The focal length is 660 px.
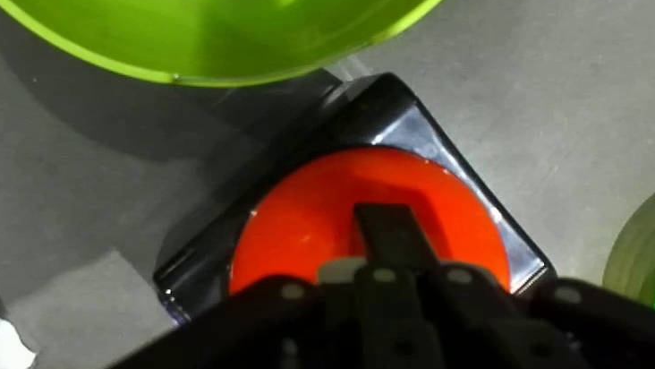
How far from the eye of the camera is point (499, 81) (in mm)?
303

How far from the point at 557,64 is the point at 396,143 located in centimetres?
13.0

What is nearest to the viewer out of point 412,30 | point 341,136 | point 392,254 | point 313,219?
point 392,254

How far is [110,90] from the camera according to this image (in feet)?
0.901

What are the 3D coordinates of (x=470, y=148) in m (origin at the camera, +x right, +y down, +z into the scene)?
(0.064, -0.016, 0.304)

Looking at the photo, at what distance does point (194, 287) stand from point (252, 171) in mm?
88

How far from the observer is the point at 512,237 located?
0.220 metres

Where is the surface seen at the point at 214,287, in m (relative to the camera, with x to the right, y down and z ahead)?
(-0.037, 0.034, 0.210)

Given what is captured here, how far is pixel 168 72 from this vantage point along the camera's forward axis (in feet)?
0.635

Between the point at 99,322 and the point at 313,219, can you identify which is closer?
the point at 313,219

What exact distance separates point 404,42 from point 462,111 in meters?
0.041

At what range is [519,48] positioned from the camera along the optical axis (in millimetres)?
302

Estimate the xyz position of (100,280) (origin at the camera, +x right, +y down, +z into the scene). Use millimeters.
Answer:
(-100, 43, 283)

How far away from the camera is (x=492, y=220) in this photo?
8.17 inches

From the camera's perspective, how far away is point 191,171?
0.284 meters

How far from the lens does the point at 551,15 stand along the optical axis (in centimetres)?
30.3

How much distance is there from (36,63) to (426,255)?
0.203 m

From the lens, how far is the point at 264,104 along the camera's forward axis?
0.286 meters

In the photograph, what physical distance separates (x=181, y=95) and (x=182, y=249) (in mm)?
90

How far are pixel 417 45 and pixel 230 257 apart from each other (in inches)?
5.50

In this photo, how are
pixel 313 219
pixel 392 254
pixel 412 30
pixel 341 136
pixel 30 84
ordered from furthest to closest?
pixel 412 30, pixel 30 84, pixel 341 136, pixel 313 219, pixel 392 254

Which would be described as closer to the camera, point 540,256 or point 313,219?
point 313,219
